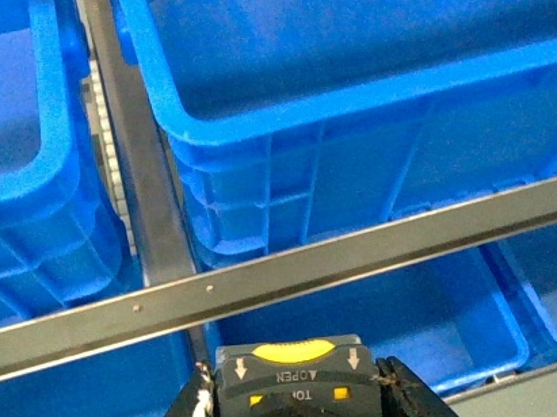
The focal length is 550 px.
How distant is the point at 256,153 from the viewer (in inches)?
11.36

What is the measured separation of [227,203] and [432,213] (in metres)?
0.17

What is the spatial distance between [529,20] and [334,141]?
0.36 meters

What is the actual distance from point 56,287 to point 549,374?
1019mm

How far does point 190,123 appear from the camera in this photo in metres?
0.27

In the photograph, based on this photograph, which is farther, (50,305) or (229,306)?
(229,306)

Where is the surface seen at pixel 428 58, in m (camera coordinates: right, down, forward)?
(0.138, -0.137, 0.528)

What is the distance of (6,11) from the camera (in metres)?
0.51

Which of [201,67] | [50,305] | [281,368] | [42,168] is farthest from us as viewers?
[201,67]

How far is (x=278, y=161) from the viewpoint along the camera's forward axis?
0.990 ft

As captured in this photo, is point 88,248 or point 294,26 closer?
point 88,248

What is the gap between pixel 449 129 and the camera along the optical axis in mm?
332

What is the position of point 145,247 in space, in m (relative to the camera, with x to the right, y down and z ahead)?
(-0.096, 0.028, 0.390)

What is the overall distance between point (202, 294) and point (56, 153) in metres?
0.18

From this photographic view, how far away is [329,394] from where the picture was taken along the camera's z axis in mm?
84

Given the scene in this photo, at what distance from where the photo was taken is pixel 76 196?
0.30 m

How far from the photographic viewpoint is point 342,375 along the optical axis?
8.7cm

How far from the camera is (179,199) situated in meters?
0.42

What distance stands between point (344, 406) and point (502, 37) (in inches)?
21.13

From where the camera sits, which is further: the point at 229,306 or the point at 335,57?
the point at 335,57

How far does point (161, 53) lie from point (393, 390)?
25.4 centimetres

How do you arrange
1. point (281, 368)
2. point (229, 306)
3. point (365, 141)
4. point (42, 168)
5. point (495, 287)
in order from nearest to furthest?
1. point (281, 368)
2. point (42, 168)
3. point (365, 141)
4. point (229, 306)
5. point (495, 287)

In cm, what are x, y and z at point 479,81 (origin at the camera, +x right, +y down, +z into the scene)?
(10.1, -6.4, 29.0)
